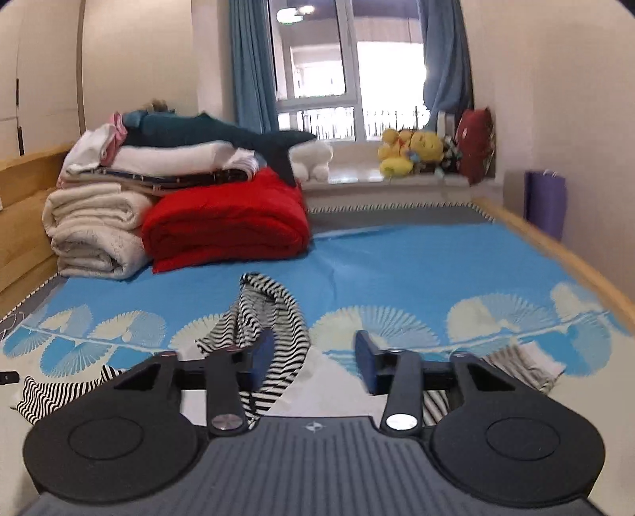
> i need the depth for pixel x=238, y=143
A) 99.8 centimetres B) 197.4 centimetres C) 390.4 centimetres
A) 99.8 centimetres
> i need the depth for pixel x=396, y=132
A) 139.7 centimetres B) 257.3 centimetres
A) 139.7 centimetres
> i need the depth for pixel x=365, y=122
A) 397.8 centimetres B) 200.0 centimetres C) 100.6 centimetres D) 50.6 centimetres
B) 200.0 centimetres
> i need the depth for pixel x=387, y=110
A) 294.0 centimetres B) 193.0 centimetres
B) 193.0 centimetres
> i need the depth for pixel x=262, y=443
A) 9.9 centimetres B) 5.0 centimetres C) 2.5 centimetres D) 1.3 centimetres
B) 5.0 centimetres
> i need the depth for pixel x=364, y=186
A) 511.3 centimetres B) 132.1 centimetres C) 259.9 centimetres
B) 132.1 centimetres
